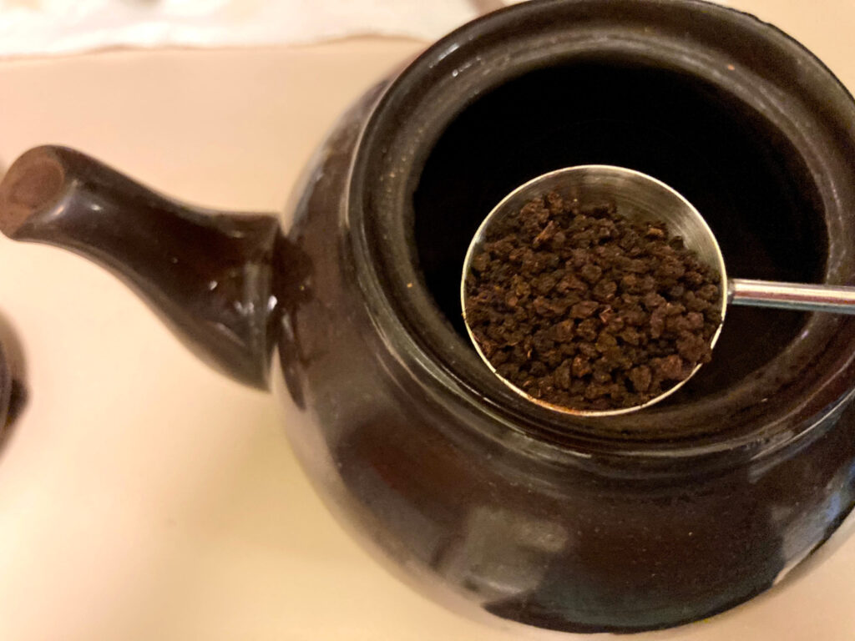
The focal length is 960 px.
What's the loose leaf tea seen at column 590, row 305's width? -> Approximately 4.2 cm.
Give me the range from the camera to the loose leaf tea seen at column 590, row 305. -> Looks like 15.7 cm.
